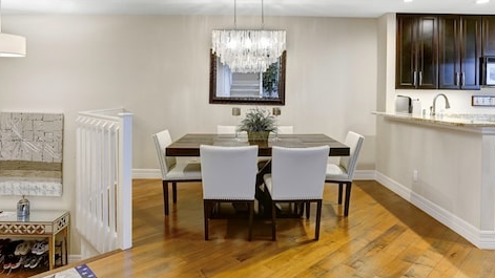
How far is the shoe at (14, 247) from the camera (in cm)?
437.5
